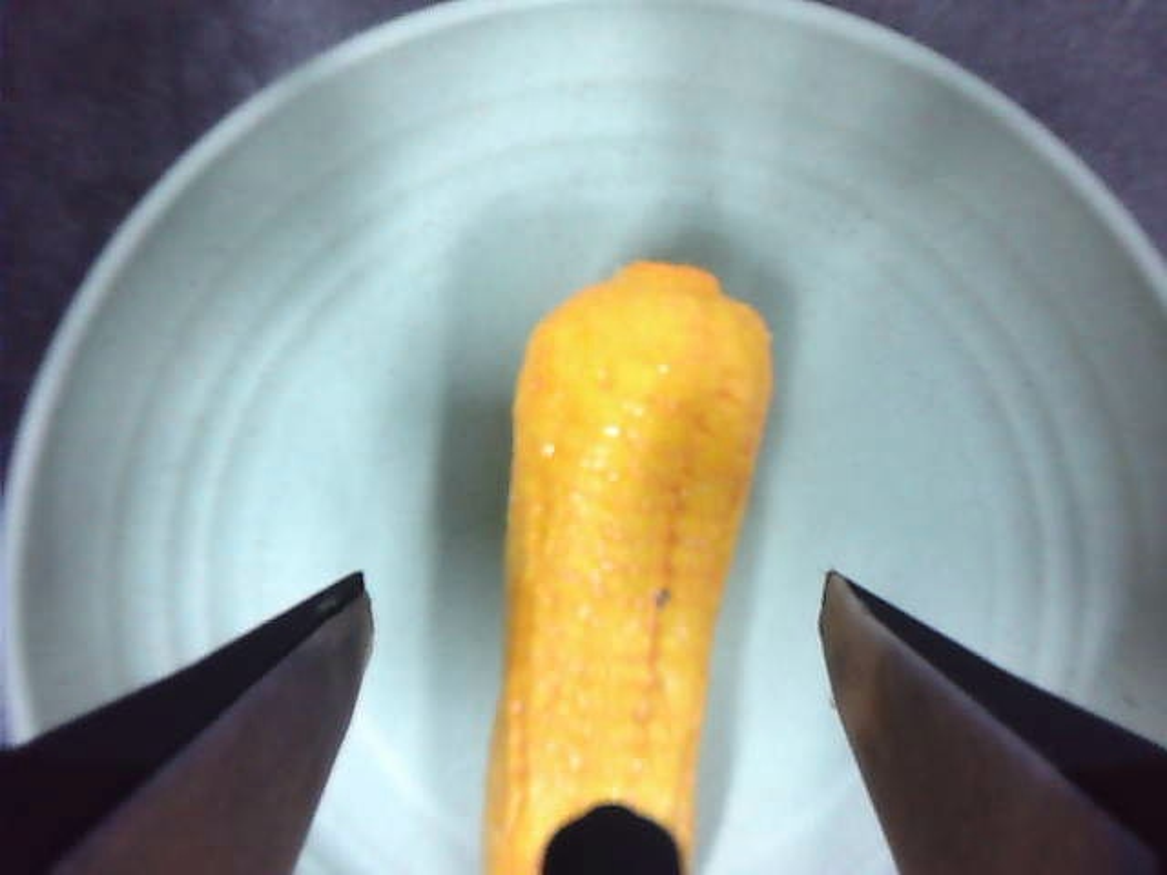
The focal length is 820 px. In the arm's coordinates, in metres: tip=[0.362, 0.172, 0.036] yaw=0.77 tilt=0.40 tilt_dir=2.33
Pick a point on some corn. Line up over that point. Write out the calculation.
Corn: at (629, 549)
Where the gripper would land: (597, 593)
Gap right in the picture ~ 0.004 m
Gap up in the picture ~ 0.009 m
Picture right, in the arm's axes = (cos(yaw), sin(yaw)) = (cos(0.77), sin(0.77)) = (0.718, 0.696)
Picture up, in the arm's axes = (-sin(yaw), cos(yaw)) = (-0.696, 0.718)
Move = gap right * picture right + gap up * picture up = 0.004 * (0.718, 0.696) + 0.009 * (-0.696, 0.718) = (-0.003, 0.009) m
Target = tip + move = (0.362, 0.172) + (-0.003, 0.009) = (0.359, 0.181) m
Length of the move = sqrt((-0.003)**2 + 0.009**2) = 0.009 m
Lined up to begin with (within 0.02 m)? 0.009 < 0.02, so yes
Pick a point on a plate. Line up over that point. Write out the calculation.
Plate: at (221, 365)
Where the gripper would land: (597, 593)
Gap right in the picture ~ -0.066 m
Gap up in the picture ~ 0.037 m
Picture right, in the arm's axes = (cos(yaw), sin(yaw)) = (cos(0.77), sin(0.77)) = (0.718, 0.696)
Picture up, in the arm's axes = (-sin(yaw), cos(yaw)) = (-0.696, 0.718)
Move = gap right * picture right + gap up * picture up = -0.066 * (0.718, 0.696) + 0.037 * (-0.696, 0.718) = (-0.073, -0.019) m
Target = tip + move = (0.362, 0.172) + (-0.073, -0.019) = (0.289, 0.153) m
Length of the move = sqrt((-0.073)**2 + (-0.019)**2) = 0.075 m
Lined up to begin with (within 0.02 m)? 0.075 >= 0.02, so no
